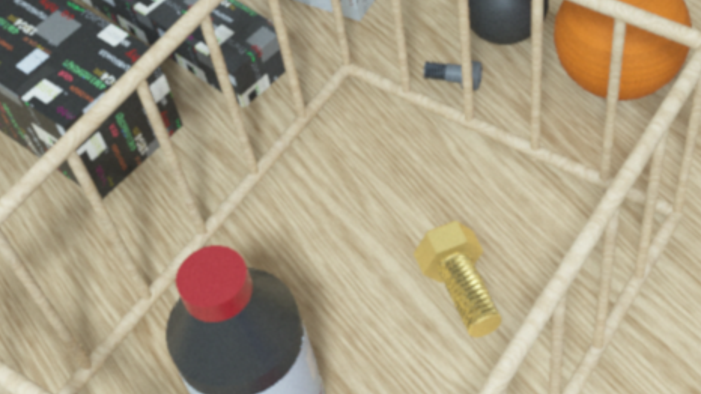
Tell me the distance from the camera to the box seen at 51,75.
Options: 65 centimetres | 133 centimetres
65 centimetres
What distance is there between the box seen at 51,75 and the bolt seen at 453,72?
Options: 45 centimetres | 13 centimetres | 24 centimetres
24 centimetres
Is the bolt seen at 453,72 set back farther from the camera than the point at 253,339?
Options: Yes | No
Yes
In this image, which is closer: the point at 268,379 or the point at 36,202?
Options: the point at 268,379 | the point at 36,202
the point at 268,379
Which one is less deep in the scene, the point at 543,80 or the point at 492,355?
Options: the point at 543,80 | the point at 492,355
the point at 492,355
